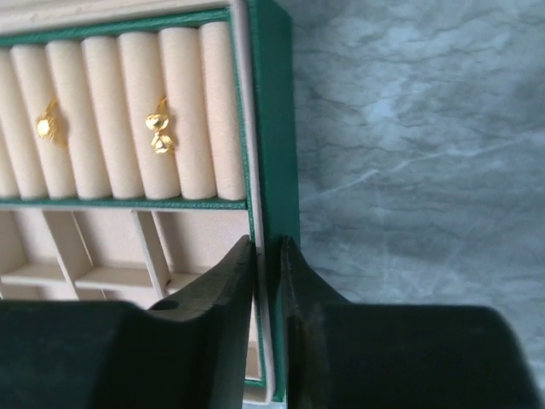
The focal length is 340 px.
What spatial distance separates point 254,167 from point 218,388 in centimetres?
7.2

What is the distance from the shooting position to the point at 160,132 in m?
0.131

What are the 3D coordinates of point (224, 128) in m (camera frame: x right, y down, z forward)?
(-0.021, -0.028, 0.127)

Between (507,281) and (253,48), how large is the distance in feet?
0.548

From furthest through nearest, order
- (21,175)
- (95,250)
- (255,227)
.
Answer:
(95,250) → (21,175) → (255,227)

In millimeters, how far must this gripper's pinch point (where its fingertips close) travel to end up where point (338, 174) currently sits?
54

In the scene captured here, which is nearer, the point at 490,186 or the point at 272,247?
the point at 272,247

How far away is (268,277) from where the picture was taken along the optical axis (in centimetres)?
13.3

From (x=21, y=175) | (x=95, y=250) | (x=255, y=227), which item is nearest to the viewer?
(x=255, y=227)

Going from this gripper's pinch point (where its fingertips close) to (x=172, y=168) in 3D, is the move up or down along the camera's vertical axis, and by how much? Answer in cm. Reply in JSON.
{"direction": "up", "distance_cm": 3.3}

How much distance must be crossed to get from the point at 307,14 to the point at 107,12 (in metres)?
0.084

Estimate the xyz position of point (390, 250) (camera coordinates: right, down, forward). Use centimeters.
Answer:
(6.0, 2.6, 18.0)

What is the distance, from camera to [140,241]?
177mm

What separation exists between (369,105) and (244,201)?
0.254 ft

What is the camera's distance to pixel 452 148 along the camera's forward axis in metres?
0.156

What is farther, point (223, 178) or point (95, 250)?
point (95, 250)

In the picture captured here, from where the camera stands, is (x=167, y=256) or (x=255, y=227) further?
(x=167, y=256)

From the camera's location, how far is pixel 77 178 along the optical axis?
148mm

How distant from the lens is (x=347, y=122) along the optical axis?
0.164 metres

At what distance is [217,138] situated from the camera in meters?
0.130

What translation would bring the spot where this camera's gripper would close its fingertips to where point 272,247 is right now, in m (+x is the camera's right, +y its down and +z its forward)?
(0.003, 0.000, -0.015)

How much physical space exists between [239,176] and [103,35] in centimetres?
7.5

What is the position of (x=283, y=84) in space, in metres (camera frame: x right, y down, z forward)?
(0.002, -0.050, 0.142)

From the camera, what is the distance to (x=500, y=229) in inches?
6.42

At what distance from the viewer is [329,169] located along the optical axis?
173mm

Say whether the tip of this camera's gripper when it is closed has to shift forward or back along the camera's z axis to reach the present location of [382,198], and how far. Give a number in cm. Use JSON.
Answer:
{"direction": "forward", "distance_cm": 2.2}
